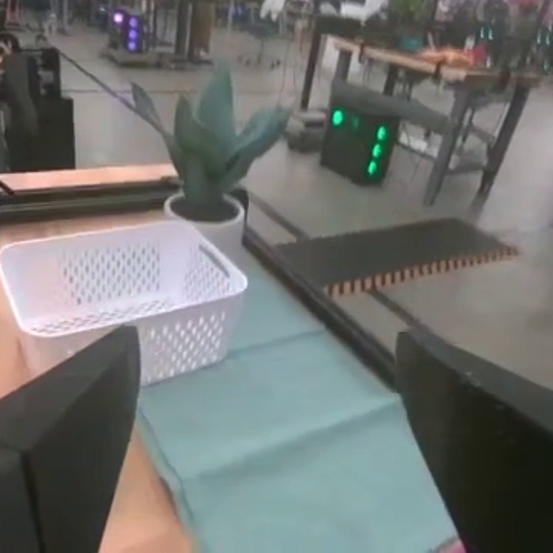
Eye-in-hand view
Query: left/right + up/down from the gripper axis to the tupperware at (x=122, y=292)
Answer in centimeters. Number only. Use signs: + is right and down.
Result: -11.8, 15.3
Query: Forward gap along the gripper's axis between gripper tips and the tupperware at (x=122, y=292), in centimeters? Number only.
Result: 39.6
